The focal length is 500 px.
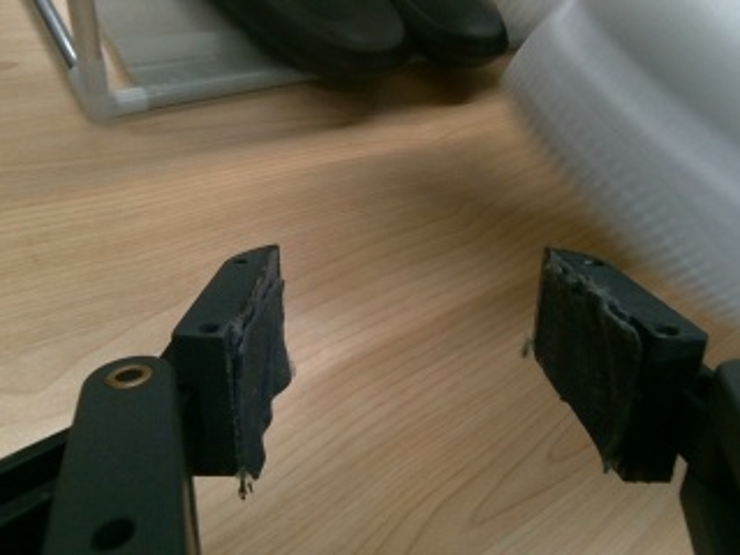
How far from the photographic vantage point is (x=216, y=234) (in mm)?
221

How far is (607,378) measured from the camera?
8.3 centimetres

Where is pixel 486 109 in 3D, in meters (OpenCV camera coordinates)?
(0.080, -0.115, 0.345)

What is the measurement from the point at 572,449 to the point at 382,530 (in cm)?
9.9

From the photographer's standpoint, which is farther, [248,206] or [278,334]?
[248,206]

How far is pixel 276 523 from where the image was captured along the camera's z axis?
170 millimetres

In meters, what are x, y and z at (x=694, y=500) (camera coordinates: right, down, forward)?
(0.045, 0.031, 0.070)

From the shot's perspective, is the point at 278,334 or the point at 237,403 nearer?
the point at 237,403

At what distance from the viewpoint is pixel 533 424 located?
0.227 meters

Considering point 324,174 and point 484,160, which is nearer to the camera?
point 324,174

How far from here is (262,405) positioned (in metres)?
0.086

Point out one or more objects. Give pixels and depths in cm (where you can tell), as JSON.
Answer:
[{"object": "rack leg", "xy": [89, 70], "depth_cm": 20.9}, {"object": "blurred white sneaker sole", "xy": [704, 149]}, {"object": "black shoes", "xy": [357, 24], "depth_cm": 27.7}, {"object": "wooden table", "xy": [408, 336], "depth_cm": 22.8}]

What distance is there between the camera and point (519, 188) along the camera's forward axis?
0.312 metres

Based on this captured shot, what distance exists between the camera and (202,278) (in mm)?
207

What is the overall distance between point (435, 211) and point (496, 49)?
0.131 metres

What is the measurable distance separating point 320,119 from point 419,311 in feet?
0.414

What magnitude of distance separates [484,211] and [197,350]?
9.58 inches

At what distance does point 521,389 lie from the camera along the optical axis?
234 mm
